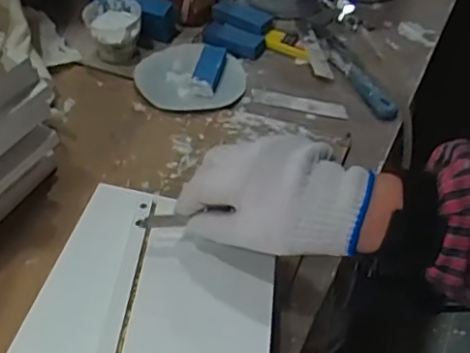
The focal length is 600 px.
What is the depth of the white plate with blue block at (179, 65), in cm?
64.1
